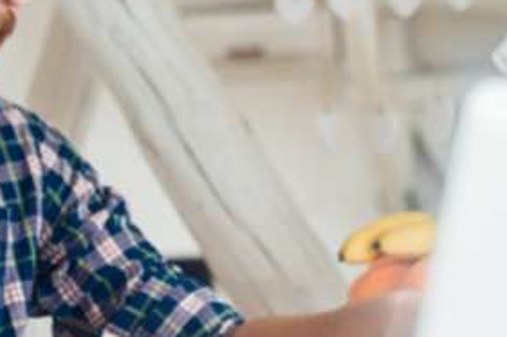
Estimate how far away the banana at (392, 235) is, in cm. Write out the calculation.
Endpoints: (340, 246), (435, 236)
Actual span ≈ 15.8 cm
Apparent span = √((435 - 340)² + (246 - 236)²) = 96 px
Focal length ≈ 1370 px
Distance = focal length · actual span / apparent span = 1370 · 15.8 / 96 = 225.5 cm
